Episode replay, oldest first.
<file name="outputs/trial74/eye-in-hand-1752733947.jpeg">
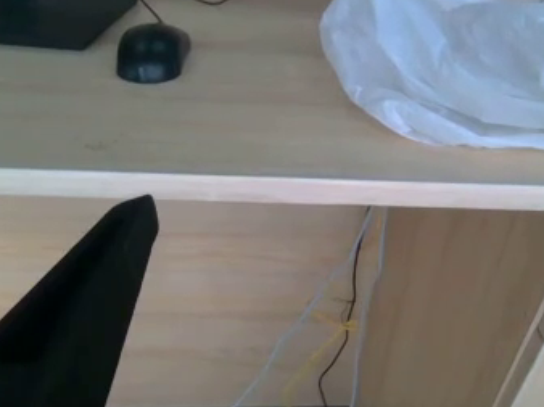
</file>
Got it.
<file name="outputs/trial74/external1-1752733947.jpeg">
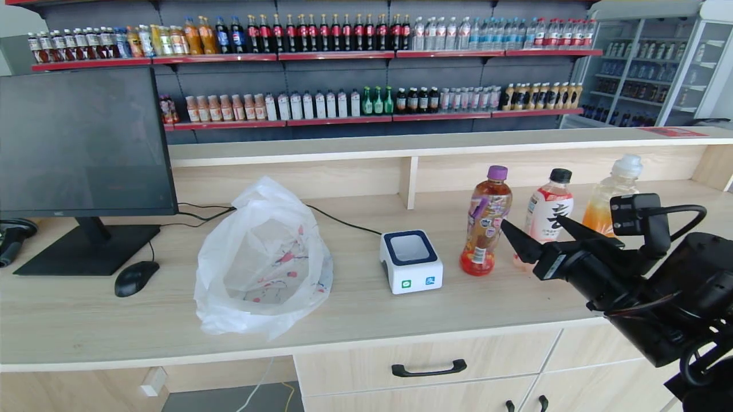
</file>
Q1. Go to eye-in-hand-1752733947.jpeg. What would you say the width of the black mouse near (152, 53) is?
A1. Just about 0.053 meters.

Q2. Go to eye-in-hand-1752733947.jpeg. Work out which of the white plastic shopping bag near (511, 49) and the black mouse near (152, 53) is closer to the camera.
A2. the white plastic shopping bag

